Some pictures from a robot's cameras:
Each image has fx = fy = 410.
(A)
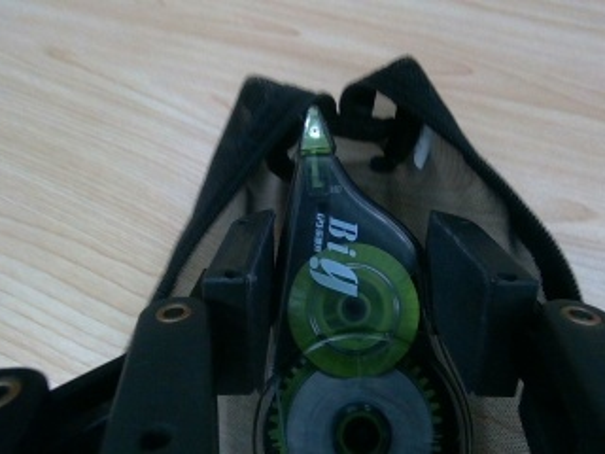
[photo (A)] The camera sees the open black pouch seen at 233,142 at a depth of 108 mm.
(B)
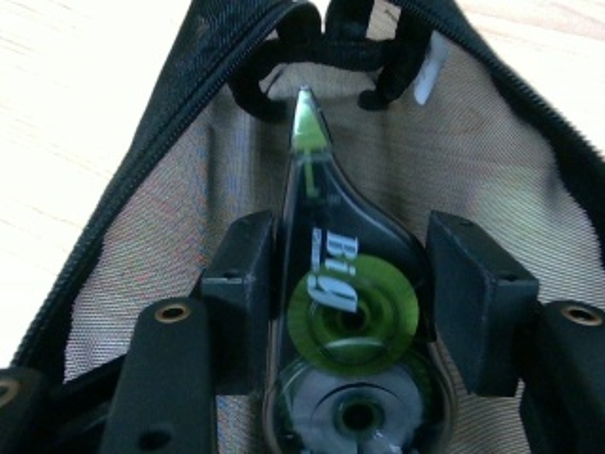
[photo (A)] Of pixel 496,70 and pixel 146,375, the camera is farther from pixel 496,70.
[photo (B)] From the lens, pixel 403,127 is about 159 mm away.
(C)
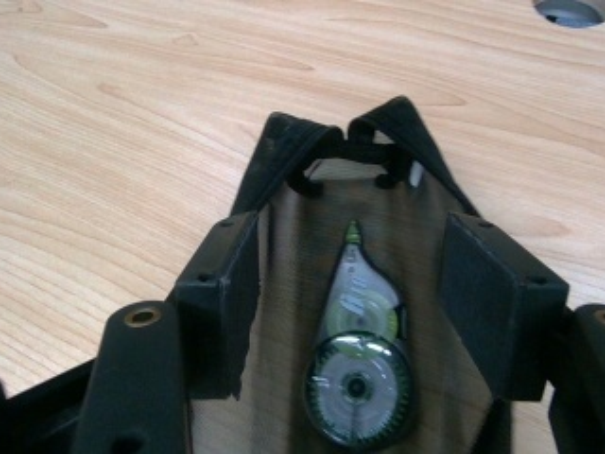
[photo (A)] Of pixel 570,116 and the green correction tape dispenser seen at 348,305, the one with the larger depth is pixel 570,116.
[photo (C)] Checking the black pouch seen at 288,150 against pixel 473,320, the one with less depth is pixel 473,320.
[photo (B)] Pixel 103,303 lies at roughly 149 mm from the camera.
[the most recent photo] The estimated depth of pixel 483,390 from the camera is 175 mm.
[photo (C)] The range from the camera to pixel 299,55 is 276 mm.
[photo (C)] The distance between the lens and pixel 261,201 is 145 mm.
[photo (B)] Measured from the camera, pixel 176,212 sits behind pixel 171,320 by 89 mm.
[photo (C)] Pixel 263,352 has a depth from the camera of 196 mm.
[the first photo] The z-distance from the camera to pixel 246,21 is 243 mm.
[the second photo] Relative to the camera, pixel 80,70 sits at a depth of 178 mm.
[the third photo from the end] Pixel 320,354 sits 81 mm from the camera.
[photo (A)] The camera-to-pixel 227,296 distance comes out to 71 mm.
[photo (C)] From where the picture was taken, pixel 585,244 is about 194 mm away.
